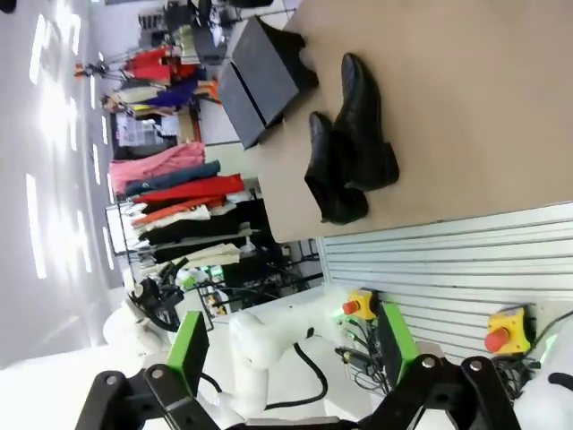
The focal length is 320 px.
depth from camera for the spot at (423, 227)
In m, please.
about 0.716 m
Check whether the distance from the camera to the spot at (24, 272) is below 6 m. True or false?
true
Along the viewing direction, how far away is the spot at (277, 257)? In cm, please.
about 338.7 cm
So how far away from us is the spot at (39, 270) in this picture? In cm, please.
about 277.3 cm
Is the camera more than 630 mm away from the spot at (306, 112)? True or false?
true
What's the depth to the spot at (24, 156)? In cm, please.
about 274.5 cm
